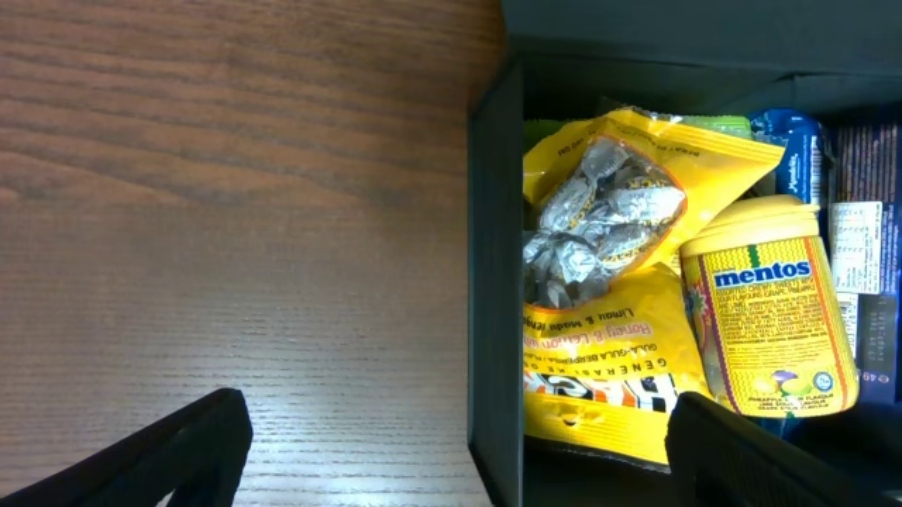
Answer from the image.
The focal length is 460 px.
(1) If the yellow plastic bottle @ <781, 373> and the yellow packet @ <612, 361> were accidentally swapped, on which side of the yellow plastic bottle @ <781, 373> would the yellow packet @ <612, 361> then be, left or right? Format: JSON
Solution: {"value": "right"}
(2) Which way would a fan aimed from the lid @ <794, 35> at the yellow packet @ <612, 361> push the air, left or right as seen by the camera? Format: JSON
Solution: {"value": "left"}
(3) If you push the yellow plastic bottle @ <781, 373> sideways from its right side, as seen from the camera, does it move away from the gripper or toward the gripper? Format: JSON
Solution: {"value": "toward the gripper"}
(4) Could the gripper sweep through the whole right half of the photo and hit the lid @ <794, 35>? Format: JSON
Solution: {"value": "yes"}
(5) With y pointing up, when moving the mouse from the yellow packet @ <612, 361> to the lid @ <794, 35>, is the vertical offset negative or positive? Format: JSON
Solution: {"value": "positive"}
